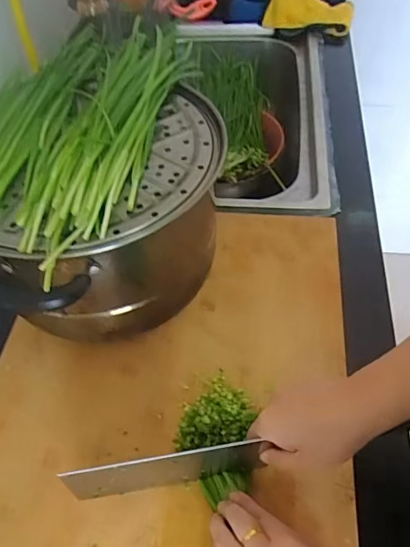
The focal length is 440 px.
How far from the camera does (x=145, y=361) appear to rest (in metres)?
0.47

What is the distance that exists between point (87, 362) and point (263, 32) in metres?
0.86

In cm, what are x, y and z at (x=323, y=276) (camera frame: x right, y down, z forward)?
(14.9, 0.6, 56.5)

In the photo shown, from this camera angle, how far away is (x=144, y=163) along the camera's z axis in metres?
0.42

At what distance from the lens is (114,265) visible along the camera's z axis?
395 mm

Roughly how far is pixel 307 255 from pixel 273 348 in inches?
5.98

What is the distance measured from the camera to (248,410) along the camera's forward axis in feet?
1.41

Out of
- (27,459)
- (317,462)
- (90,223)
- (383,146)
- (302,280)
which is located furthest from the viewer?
(383,146)

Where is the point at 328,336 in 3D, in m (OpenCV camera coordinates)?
(0.140, 0.073, 0.502)

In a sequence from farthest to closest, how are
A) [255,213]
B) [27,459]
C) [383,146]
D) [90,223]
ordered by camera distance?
[383,146], [255,213], [27,459], [90,223]

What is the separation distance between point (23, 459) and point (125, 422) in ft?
0.35

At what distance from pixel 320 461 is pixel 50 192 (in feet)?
1.02

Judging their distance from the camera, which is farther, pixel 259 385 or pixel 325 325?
pixel 325 325

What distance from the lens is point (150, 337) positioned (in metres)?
0.49

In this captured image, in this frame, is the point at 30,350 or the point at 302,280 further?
the point at 302,280

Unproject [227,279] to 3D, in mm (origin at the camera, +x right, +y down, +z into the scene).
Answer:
(27, 10, 551)

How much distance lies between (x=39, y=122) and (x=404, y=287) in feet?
5.06

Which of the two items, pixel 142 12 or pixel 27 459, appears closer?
pixel 27 459

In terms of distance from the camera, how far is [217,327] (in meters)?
0.51

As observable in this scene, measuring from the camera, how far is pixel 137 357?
18.74 inches

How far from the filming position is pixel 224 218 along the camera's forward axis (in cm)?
61.2

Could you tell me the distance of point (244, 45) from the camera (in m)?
1.03

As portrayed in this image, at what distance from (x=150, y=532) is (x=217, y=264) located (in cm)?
32.0
